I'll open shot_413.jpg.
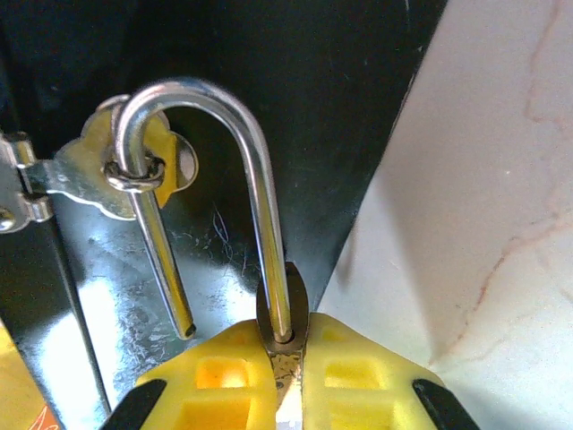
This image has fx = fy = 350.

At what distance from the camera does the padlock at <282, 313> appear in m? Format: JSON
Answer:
{"value_m": 0.081}
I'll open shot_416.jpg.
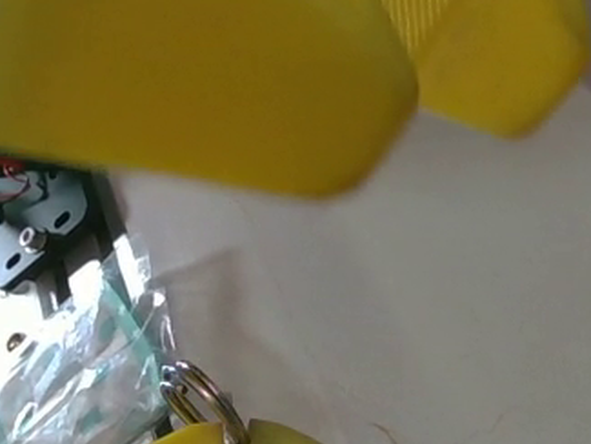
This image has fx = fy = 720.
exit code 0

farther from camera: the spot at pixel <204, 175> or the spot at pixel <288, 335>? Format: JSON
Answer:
{"value": "spot at pixel <288, 335>"}
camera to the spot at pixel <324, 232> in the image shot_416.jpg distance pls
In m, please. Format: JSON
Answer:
{"value_m": 0.273}
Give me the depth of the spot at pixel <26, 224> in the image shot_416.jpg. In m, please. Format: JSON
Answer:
{"value_m": 0.353}
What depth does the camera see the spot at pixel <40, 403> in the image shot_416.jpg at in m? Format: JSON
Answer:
{"value_m": 0.297}
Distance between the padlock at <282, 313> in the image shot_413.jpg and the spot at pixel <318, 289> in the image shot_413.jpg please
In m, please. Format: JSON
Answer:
{"value_m": 0.037}
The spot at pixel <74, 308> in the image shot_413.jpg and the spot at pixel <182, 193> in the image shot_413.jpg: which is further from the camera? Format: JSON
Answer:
{"value": "spot at pixel <74, 308> in the image shot_413.jpg"}
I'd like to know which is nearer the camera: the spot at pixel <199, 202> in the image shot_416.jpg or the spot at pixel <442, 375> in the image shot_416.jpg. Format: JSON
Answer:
{"value": "spot at pixel <442, 375> in the image shot_416.jpg"}
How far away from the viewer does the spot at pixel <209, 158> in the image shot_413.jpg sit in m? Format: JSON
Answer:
{"value_m": 0.082}
